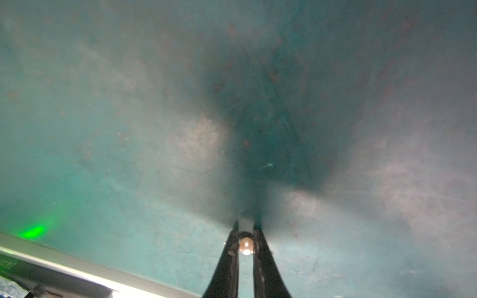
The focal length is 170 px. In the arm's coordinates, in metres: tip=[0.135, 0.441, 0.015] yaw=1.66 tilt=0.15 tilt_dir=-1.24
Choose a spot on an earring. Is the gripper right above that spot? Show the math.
Earring: pixel (245, 245)
Going straight down, the gripper lands at: (241, 241)
Error right in the image ≈ 0.002 m
Error up in the image ≈ 0.002 m
Image right, in the arm's axes = (cos(yaw), sin(yaw)) = (cos(1.66), sin(1.66)) = (-0.089, 0.996)
Image up, in the arm's axes = (-sin(yaw), cos(yaw)) = (-0.996, -0.089)
Move = error right × image right + error up × image up = 0.002 × (-0.089, 0.996) + 0.002 × (-0.996, -0.089) = (-0.002, 0.002) m
Target = tip + move = (0.135, 0.441) + (-0.002, 0.002) = (0.133, 0.443) m
Distance to move = √((-0.002)² + 0.002²) = 0.003 m
Lined up (within 0.02 m)? 0.003 < 0.02, so yes
